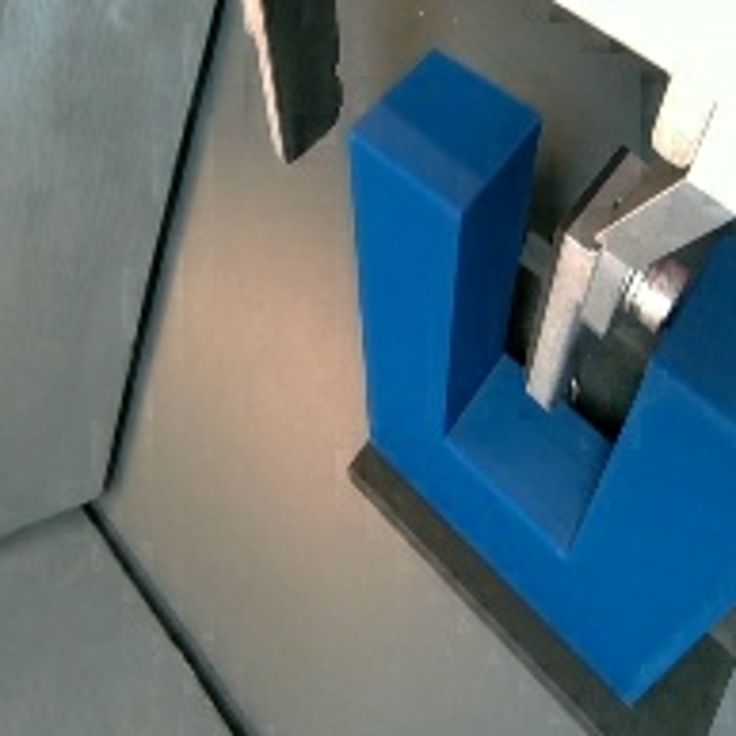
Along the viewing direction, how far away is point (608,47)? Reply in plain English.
Around 18.2 cm.
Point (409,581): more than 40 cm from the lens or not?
no
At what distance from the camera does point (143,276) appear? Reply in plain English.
The depth is 30.0 cm.
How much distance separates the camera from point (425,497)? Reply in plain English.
Depth: 19.8 cm.
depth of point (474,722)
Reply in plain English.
I'd estimate 22.9 cm.
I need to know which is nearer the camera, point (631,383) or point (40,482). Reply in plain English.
Closer: point (631,383)
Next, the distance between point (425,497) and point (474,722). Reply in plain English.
8.1 cm
